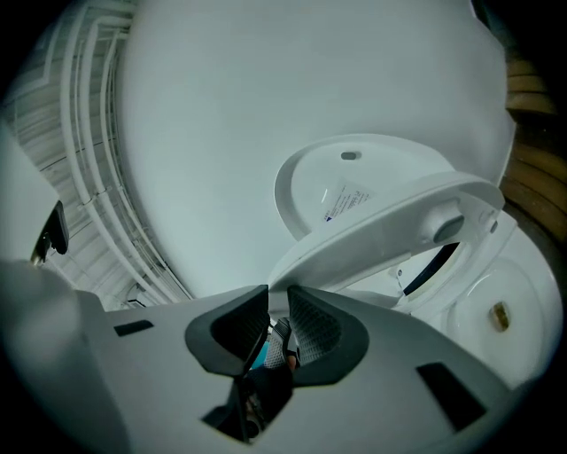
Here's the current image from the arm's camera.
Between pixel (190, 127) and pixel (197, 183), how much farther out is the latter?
Around 139 millimeters.
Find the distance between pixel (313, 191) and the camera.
Around 360 millimeters.
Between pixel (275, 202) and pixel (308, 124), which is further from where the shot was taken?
Pixel (275, 202).
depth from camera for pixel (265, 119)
Around 318 millimeters.
